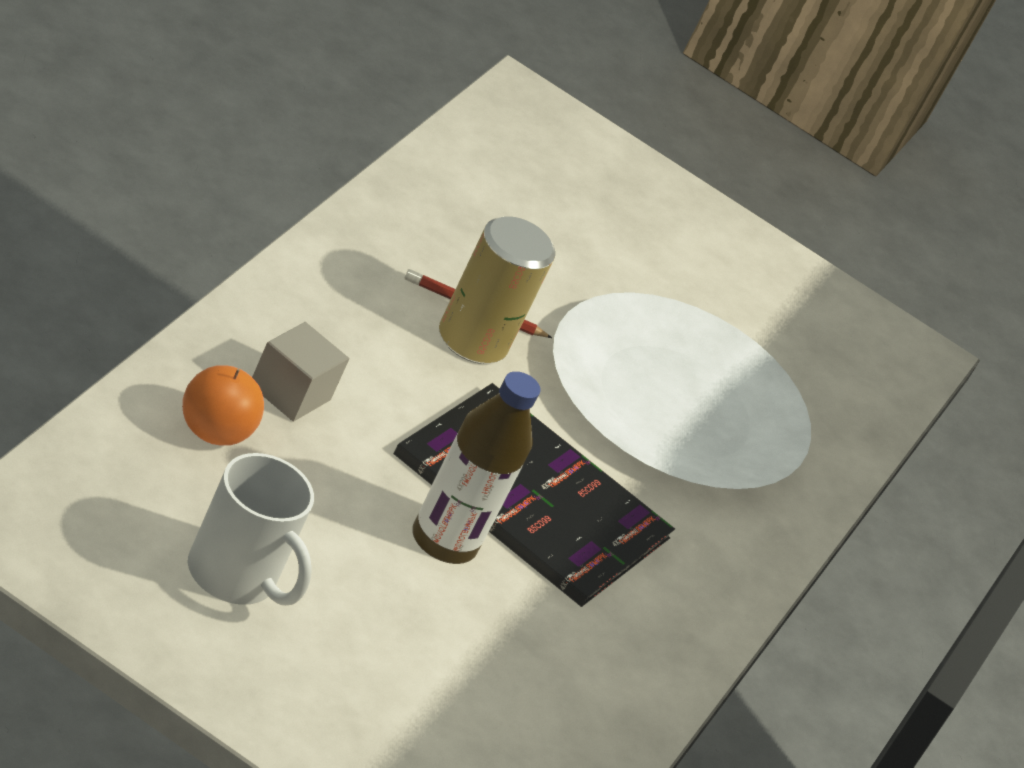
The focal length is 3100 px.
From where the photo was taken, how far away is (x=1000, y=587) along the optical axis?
6.770ft

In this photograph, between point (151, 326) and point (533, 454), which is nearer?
point (533, 454)

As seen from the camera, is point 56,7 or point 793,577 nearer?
point 793,577

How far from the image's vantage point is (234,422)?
2482mm

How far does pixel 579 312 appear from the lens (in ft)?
9.186

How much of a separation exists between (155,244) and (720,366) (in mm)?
1055

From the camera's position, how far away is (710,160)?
13.997 feet

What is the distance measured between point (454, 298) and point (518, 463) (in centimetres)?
29.0

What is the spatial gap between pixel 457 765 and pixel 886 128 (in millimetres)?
2172

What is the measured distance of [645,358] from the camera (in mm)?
2813

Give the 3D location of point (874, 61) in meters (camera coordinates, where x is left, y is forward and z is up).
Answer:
(-0.504, 4.308, 0.449)

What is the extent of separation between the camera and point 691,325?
2.858m

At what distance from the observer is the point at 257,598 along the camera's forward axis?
239.7 centimetres

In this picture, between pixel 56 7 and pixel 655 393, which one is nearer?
pixel 655 393

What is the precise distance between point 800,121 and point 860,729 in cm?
117.6

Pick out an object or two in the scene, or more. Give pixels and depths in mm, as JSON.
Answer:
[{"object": "plate", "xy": [682, 390], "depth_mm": 2798}, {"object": "block", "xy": [299, 371], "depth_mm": 2549}]

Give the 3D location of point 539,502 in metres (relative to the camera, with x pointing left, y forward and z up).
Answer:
(-0.023, 2.596, -0.099)

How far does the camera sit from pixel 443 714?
2387 millimetres
